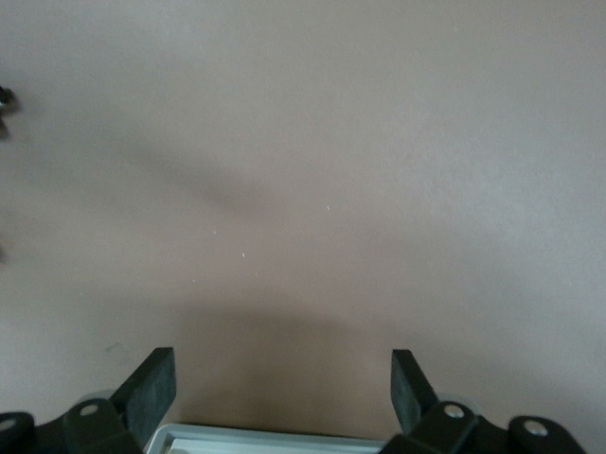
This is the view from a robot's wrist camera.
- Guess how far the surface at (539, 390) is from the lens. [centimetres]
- 41.6 cm.
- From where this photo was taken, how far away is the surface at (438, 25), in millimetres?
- 307 mm.
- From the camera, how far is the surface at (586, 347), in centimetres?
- 39.9 cm.
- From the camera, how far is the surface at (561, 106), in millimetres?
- 327 mm.
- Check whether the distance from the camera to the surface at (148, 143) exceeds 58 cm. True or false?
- False.
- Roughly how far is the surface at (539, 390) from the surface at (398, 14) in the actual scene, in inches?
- 16.7 in.
